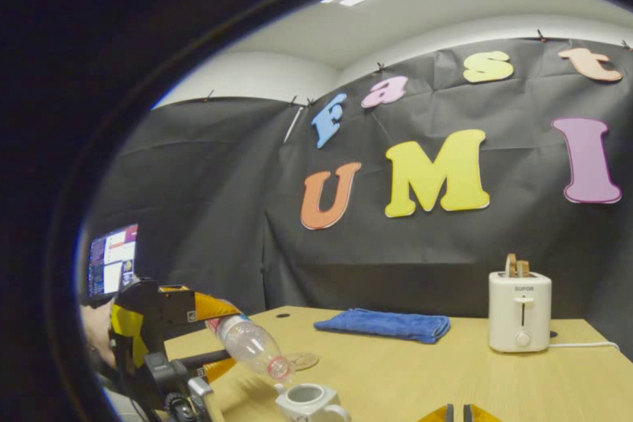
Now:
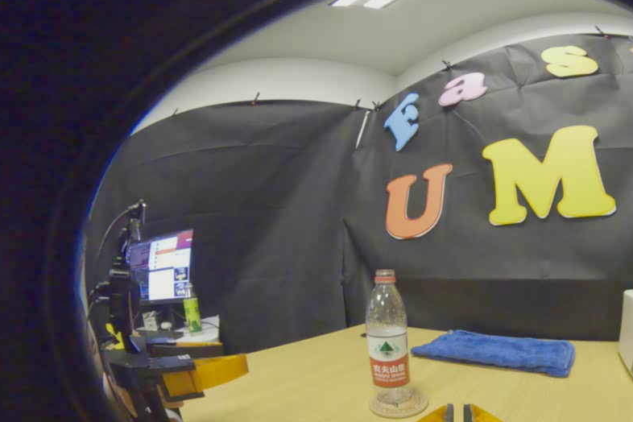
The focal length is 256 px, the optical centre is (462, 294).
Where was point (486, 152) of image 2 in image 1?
[388, 153]
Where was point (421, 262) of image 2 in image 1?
[328, 250]
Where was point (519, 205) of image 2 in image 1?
[409, 200]
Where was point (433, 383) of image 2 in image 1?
[324, 351]
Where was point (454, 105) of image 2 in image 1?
[373, 108]
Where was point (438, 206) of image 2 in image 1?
[345, 200]
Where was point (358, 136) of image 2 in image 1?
[287, 132]
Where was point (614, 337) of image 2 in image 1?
[486, 314]
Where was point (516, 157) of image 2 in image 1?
[412, 158]
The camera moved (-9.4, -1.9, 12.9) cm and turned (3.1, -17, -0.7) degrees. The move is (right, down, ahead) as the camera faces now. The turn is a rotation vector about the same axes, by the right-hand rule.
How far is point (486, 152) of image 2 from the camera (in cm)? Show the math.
In image 1: (388, 153)
Lens distortion: too large to triangulate
Depth ~ 70.7 cm
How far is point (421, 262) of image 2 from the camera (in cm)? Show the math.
In image 1: (328, 250)
Lens distortion: too large to triangulate
Depth ~ 85.3 cm
